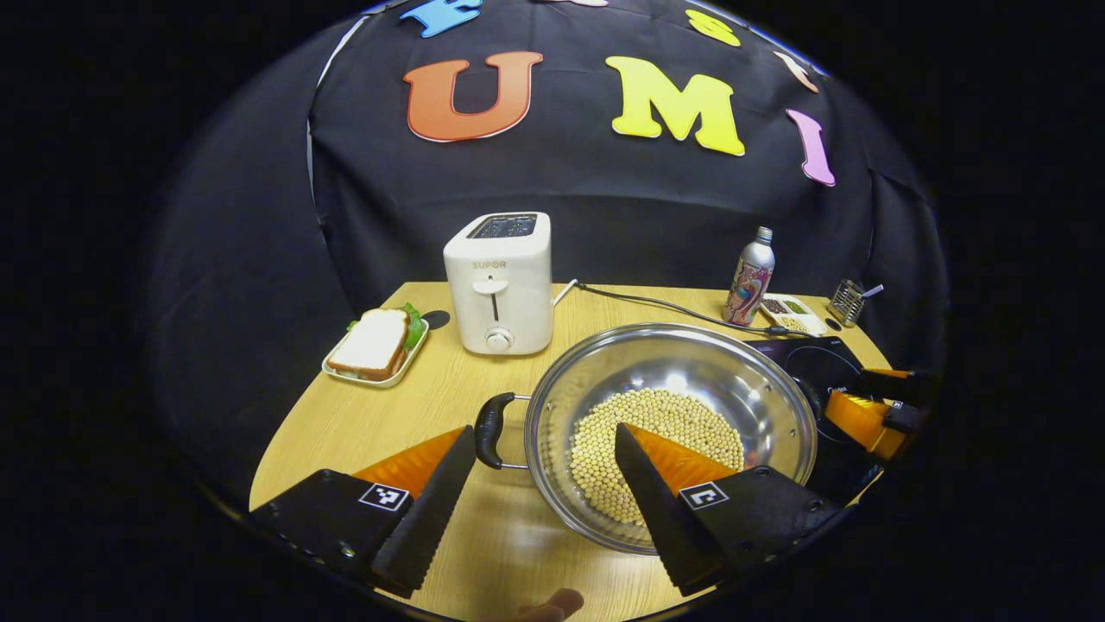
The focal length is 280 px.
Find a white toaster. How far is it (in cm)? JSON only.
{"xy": [496, 253], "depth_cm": 26.1}
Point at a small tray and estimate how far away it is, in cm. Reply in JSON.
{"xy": [331, 372], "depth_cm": 26.5}
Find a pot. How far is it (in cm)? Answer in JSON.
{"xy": [685, 359], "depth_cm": 26.4}
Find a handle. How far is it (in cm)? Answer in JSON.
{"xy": [493, 459], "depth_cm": 14.9}
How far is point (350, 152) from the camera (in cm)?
38.0
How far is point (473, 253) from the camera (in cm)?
26.1
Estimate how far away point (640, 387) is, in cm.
26.4
